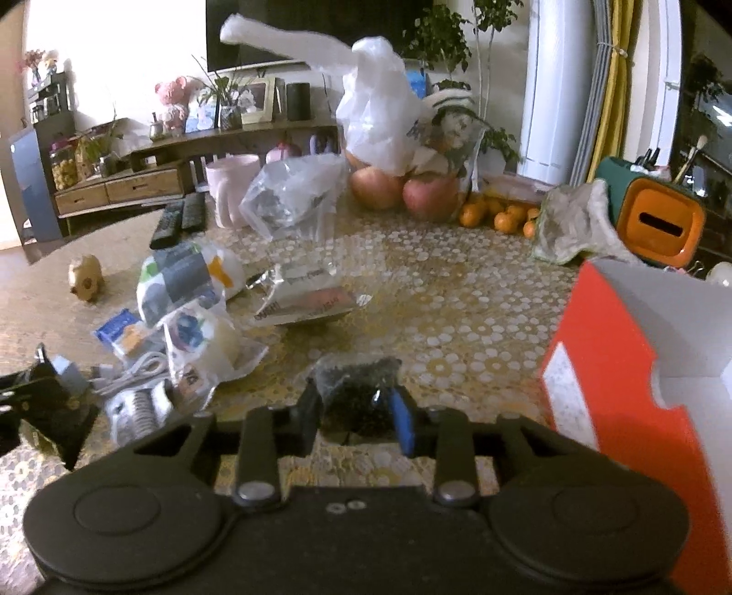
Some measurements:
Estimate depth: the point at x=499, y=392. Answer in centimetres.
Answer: It's about 23.8 cm away.
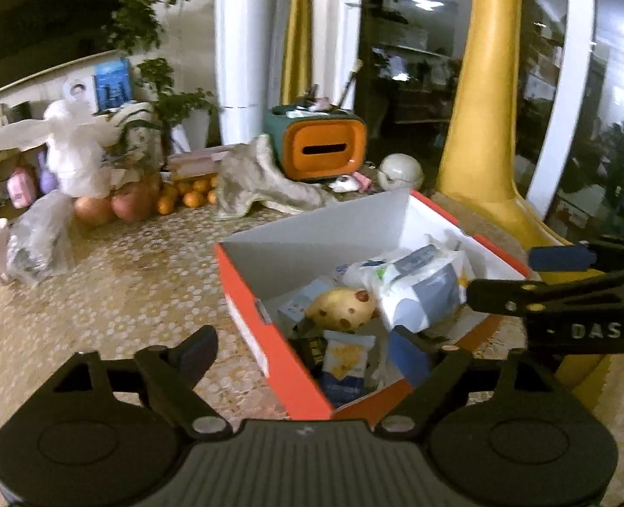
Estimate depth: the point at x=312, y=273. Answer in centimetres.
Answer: It's about 41.7 cm away.
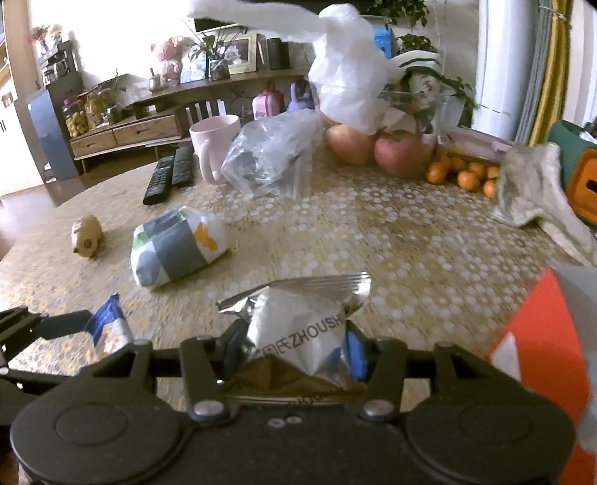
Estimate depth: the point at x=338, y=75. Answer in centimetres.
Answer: It's about 32.0 cm away.
